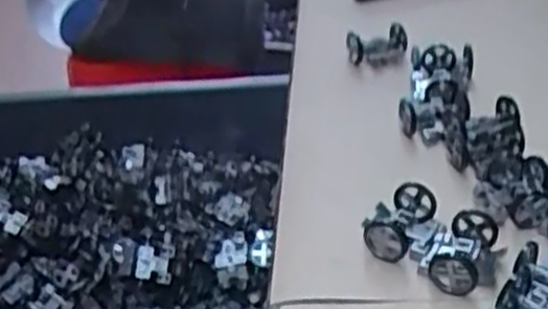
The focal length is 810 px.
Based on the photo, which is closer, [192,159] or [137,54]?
[192,159]

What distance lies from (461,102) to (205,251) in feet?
0.99

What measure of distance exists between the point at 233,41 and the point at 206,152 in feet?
1.20

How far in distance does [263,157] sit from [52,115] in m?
0.24

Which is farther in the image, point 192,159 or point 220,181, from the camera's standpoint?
point 192,159

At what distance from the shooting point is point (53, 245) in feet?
2.58

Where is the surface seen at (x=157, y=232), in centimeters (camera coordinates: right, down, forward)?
(-10.8, 7.2, 76.1)

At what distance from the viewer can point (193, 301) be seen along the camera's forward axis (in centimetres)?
74.5

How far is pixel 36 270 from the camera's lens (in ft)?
2.50

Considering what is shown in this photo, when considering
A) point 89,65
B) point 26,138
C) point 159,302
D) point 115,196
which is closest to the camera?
point 159,302

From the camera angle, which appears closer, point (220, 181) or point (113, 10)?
point (220, 181)

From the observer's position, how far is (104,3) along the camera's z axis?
1439mm

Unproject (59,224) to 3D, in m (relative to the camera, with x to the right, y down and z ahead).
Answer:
(-0.207, 0.068, 0.793)

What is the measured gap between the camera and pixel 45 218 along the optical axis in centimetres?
79.6

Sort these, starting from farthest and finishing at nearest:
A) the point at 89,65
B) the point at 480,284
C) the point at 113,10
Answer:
the point at 113,10, the point at 89,65, the point at 480,284

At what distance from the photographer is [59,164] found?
883 mm

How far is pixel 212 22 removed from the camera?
1299 mm

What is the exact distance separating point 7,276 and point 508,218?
0.47 meters

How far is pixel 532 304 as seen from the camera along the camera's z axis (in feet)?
1.32

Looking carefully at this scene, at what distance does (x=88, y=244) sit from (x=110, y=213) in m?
0.04

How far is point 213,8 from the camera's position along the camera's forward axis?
1.32 meters

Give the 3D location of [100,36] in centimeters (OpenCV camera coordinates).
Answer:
(-29.1, -19.9, 138.8)

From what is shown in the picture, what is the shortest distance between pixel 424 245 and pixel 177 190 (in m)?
0.40
